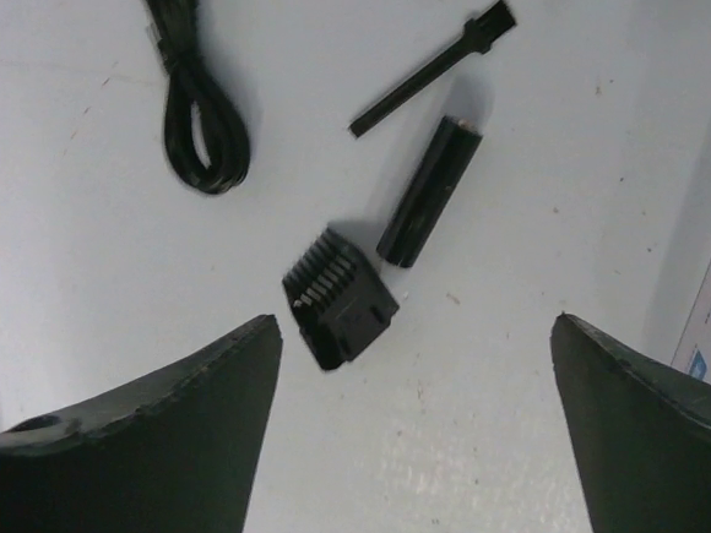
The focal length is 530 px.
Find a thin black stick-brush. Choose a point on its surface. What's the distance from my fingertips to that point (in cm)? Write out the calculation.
Where the fingertips would meet: pixel (415, 327), depth ≈ 14.9 cm
Thin black stick-brush: pixel (433, 66), depth ≈ 21.1 cm
Ahead = object depth - fingertip depth = 21.1 - 14.9 = 6.2 cm
Right of the fingertips ≈ 0.7 cm
Down from the fingertips ≈ -9.8 cm
Straight-line distance = sqrt(ahead^2 + right^2 + down^2) = sqrt(6.2^2 + 0.7^2 + (-9.8)^2) = 11.6 cm
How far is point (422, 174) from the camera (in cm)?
21.5
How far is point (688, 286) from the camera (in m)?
0.220
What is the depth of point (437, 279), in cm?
24.4
